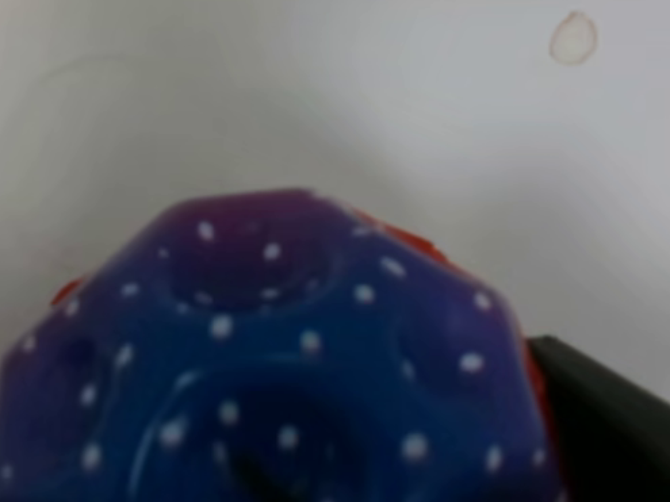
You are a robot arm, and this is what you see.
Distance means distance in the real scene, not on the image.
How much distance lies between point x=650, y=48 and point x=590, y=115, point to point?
0.7 inches
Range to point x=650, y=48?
5.7 inches
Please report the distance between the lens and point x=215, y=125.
5.3 inches
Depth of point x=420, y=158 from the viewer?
5.4 inches
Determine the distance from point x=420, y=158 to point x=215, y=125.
1.3 inches
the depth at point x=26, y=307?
4.9 inches
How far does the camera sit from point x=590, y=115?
5.6 inches
